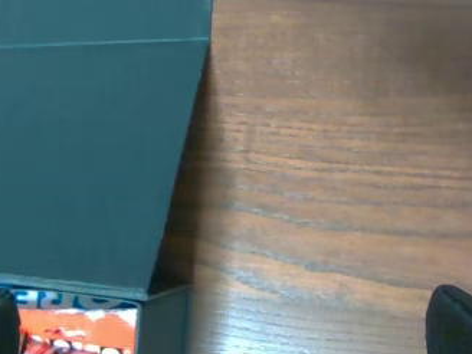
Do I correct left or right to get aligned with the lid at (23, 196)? Left.
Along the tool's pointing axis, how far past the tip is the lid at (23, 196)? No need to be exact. 16 centimetres.
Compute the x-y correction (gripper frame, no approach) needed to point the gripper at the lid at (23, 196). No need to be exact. 11 centimetres left, 6 centimetres down.
